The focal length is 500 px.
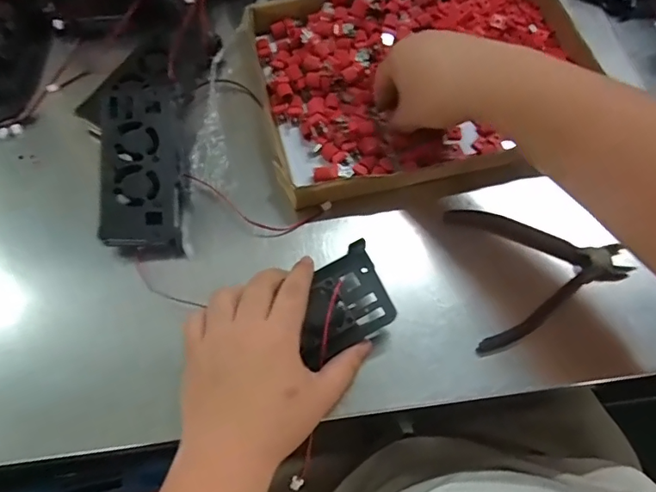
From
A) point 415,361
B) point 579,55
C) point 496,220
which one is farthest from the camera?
point 579,55

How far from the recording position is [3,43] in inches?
19.64

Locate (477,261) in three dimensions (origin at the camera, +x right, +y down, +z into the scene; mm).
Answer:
(133, 13, 448)

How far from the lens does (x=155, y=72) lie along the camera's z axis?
486 millimetres

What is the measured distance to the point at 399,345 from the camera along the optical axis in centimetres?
39.7

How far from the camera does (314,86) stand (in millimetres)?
476

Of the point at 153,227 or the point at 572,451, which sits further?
the point at 572,451

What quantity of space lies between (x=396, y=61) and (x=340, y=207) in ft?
0.42

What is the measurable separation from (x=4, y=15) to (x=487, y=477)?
62.6cm

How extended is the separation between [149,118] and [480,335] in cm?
33.5

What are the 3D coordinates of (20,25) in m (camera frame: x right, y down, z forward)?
(-0.310, -0.223, 0.506)

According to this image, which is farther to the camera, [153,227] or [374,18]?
[374,18]

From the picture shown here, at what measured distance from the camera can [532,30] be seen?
1.683 ft

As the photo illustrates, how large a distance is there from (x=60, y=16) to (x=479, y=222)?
0.47 m

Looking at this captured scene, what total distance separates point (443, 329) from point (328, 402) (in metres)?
0.11

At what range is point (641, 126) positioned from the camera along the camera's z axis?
29.2 centimetres

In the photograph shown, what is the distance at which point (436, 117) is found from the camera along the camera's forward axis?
1.303ft

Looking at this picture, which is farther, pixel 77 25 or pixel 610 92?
pixel 77 25

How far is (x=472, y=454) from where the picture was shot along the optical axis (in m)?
0.49

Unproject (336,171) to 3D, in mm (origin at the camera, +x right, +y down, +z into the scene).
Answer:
(7, -66, 445)

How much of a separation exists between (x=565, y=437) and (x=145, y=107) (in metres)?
0.49

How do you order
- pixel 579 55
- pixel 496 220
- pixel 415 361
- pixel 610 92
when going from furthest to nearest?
pixel 579 55 → pixel 496 220 → pixel 415 361 → pixel 610 92

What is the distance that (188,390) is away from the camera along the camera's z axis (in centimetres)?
33.3
